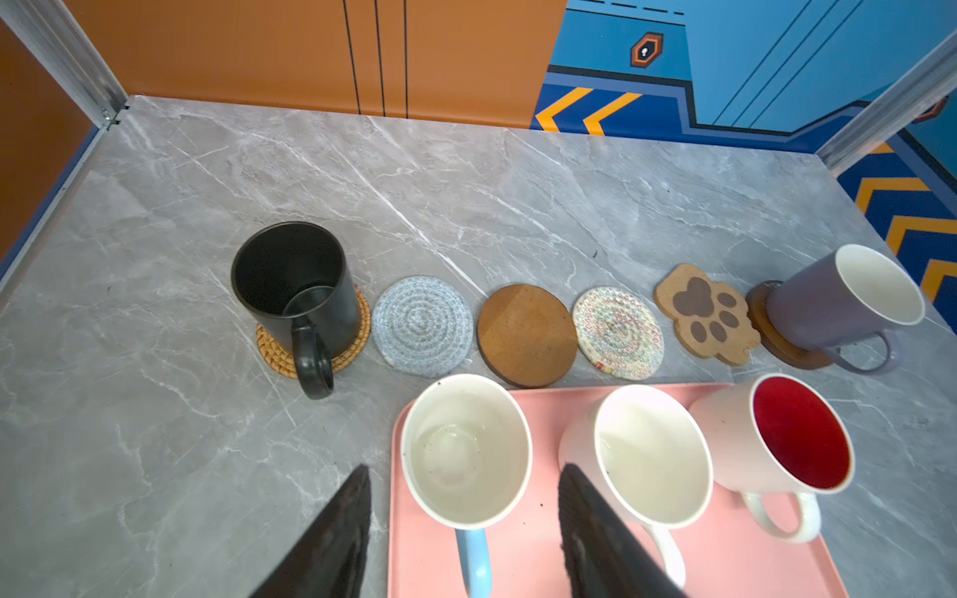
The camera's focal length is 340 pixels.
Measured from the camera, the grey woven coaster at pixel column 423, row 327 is 347 mm away.
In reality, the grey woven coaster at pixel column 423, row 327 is 105 mm wide.
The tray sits 291 mm from the camera.
